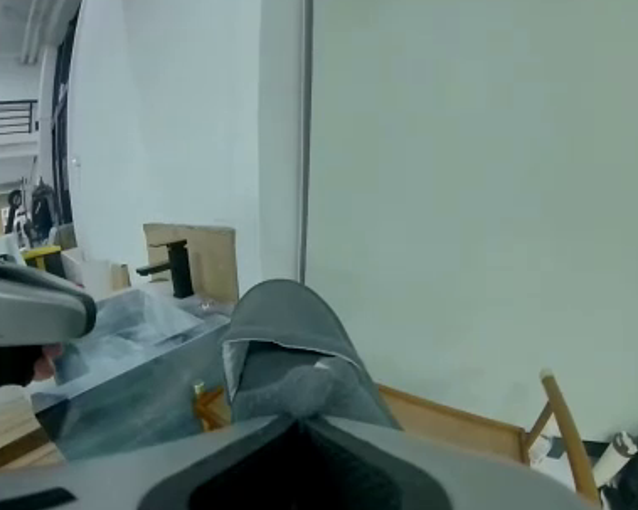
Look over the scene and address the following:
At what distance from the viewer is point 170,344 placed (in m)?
0.444

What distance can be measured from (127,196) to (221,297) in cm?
81.2

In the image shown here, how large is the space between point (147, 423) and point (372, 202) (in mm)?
730

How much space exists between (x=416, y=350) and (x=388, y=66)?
2.509 feet

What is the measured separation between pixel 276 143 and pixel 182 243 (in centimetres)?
38.2

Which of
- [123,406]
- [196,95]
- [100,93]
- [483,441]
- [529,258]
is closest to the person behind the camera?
[123,406]

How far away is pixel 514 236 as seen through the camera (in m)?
0.522

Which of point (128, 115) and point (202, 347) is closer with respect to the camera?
point (202, 347)

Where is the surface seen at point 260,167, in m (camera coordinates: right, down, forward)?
(-0.140, -0.214, 0.596)

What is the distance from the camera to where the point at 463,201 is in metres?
0.564

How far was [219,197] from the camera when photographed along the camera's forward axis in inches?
26.86

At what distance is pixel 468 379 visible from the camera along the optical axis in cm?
60.5

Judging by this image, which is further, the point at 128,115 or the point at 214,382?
the point at 128,115

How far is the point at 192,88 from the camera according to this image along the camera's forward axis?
2.261 feet

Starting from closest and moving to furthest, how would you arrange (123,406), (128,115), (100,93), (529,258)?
(123,406) → (529,258) → (128,115) → (100,93)

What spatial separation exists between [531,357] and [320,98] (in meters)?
0.898

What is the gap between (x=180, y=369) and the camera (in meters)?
0.442

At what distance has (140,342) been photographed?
25.97 inches

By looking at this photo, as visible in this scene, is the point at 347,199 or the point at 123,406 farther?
the point at 347,199

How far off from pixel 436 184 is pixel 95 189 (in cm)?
189.5

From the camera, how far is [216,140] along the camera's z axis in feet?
2.169

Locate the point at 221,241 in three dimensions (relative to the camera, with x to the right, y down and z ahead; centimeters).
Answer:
(-27.6, -4.2, 69.1)

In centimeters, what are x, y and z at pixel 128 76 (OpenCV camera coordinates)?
(-87.6, -88.5, 91.1)
